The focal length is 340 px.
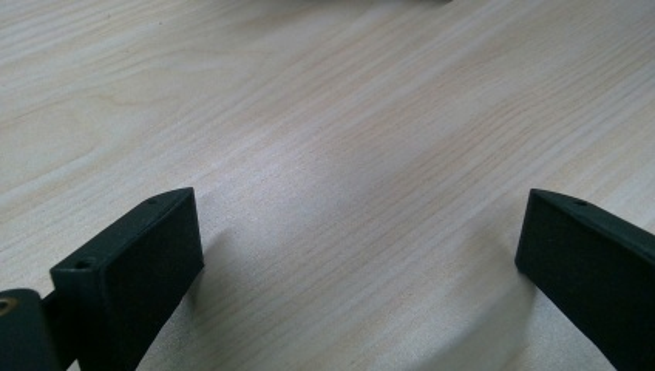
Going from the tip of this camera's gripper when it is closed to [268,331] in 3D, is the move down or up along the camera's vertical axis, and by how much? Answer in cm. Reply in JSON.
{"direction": "down", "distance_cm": 3.1}

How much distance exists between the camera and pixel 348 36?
0.132 metres

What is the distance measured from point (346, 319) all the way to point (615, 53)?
0.484 ft

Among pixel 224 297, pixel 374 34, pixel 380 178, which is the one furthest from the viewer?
pixel 374 34

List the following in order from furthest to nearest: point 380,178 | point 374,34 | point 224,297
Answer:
point 374,34 > point 380,178 > point 224,297

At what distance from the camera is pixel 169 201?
7.4cm

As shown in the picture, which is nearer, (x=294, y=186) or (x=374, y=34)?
(x=294, y=186)

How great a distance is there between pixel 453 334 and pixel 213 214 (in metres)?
0.074

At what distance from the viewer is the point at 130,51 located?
12.4 cm

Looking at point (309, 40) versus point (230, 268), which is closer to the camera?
point (230, 268)

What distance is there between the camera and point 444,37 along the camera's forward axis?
0.133 meters

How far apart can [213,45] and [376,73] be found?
62 millimetres

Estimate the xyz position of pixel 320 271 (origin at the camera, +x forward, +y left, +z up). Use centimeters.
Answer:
(9.3, 0.1, -2.4)

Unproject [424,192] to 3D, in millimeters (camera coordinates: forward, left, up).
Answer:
(104, -31, -2)

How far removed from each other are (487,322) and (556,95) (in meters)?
0.089

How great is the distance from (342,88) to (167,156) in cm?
6.3

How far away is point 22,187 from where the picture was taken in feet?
0.318

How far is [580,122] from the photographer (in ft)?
0.385

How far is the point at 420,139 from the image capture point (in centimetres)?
11.2

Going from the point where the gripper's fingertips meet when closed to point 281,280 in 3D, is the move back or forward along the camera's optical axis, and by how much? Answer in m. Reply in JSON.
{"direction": "back", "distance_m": 0.021}

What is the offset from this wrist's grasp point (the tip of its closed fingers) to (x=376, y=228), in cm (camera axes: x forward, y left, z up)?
(-1.4, -0.4, -0.6)

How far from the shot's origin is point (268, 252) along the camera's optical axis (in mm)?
94

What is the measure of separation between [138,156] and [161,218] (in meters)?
0.046

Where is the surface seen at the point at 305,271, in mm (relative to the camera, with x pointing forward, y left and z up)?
(92, 6, -24)

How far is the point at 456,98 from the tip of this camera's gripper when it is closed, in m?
0.053

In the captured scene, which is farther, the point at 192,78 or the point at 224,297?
the point at 192,78

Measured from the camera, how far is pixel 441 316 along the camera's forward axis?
89 millimetres
